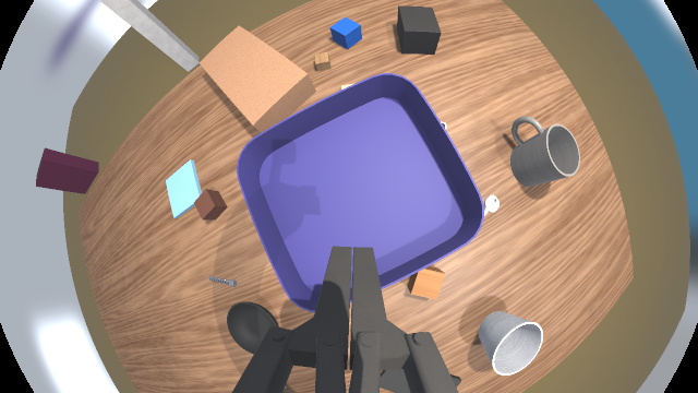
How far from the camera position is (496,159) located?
31.5 cm

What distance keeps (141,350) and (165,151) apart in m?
0.577

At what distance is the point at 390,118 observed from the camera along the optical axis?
0.338 meters

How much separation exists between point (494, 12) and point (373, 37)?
325 millimetres

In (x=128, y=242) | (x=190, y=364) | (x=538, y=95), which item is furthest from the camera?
(x=128, y=242)

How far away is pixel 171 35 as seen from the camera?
3.346 feet

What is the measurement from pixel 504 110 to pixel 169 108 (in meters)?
0.709

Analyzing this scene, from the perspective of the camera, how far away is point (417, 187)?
0.323 meters

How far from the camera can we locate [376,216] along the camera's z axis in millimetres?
325

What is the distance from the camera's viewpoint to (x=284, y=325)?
32.6 cm

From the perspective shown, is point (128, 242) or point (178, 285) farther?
point (128, 242)

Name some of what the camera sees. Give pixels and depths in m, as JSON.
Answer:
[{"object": "block", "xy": [426, 283], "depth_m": 0.275}, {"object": "bin", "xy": [359, 186], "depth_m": 0.333}, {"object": "key", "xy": [491, 204], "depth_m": 0.307}, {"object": "cup", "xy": [514, 345], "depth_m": 0.244}, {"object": "mug", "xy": [537, 156], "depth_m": 0.238}, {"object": "bowl", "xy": [249, 324], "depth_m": 0.329}]

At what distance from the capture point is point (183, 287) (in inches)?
13.99

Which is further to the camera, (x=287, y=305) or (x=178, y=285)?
(x=178, y=285)

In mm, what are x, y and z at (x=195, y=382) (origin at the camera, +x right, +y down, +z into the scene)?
(-363, 441, 332)

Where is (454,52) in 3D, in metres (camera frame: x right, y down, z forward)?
(0.196, -0.267, 0.341)

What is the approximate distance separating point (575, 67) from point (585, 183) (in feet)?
6.306

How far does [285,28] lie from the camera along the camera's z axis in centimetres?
38.8
